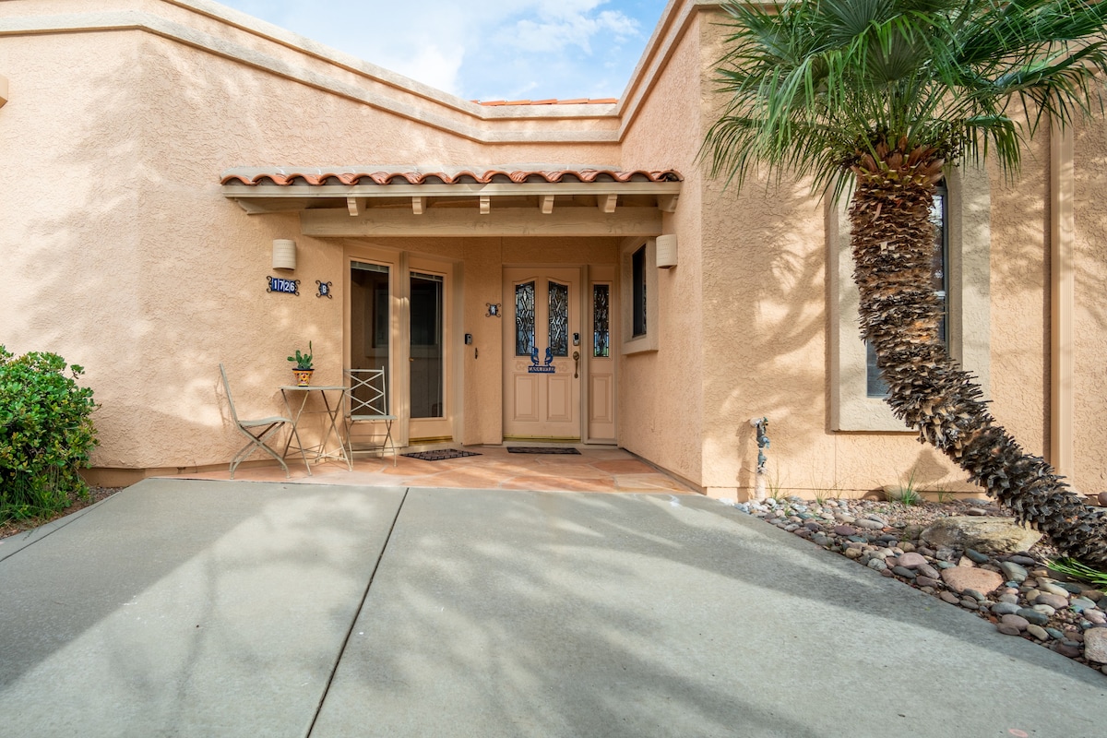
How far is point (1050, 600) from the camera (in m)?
2.461
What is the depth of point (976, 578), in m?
2.707
